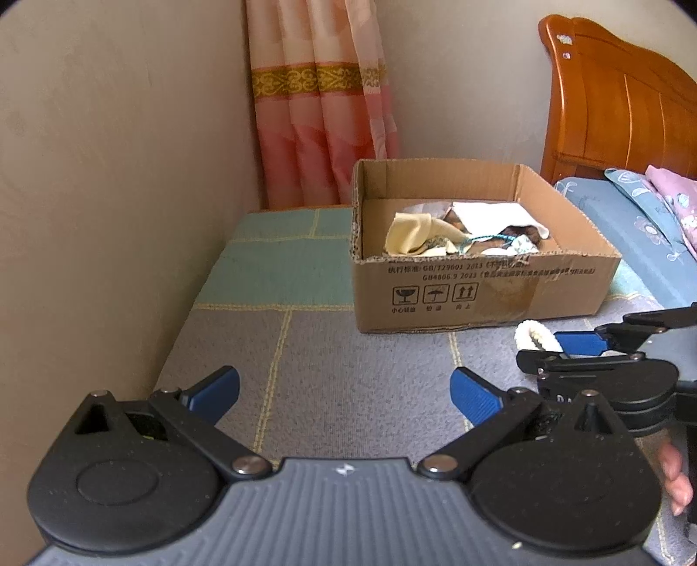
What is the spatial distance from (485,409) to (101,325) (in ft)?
0.839

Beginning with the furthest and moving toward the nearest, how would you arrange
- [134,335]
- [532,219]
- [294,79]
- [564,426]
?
[294,79], [532,219], [134,335], [564,426]

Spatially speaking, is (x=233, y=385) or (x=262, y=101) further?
(x=262, y=101)

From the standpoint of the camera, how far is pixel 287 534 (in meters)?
0.041

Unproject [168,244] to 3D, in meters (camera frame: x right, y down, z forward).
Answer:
(-0.188, -0.051, 0.307)

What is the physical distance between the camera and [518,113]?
914 mm

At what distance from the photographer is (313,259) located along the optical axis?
1.193 ft

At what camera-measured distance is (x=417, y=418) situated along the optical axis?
21.2cm

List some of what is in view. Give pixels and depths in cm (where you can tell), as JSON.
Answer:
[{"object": "scrunchie", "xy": [533, 335], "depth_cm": 22.8}, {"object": "pink curtain", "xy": [322, 109], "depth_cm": 59.6}, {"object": "box", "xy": [479, 287], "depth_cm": 23.8}, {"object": "wooden headboard", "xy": [623, 96]}]

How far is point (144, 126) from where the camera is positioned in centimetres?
24.5

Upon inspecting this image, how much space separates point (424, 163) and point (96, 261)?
401mm

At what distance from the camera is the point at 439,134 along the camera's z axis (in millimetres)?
992

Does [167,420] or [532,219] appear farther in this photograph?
[532,219]

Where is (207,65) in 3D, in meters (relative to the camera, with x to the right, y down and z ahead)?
(-0.206, -0.339, 0.365)

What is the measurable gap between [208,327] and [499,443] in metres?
0.281

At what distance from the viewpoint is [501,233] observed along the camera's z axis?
0.332 meters

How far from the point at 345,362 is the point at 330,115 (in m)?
0.547

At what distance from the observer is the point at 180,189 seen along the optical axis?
0.331 metres
